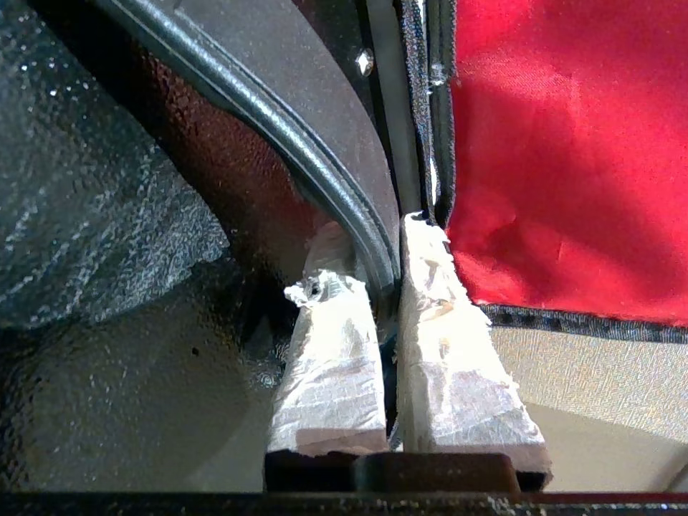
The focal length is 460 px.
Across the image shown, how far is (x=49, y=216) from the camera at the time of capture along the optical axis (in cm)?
7.2

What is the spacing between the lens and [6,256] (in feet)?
0.221

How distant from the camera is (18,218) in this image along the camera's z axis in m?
0.068

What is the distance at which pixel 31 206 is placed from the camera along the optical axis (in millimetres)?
69

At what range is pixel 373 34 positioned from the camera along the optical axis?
0.445 feet

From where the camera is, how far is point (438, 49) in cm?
14.6

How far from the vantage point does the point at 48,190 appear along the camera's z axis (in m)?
0.070

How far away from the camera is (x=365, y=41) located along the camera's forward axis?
0.138 m
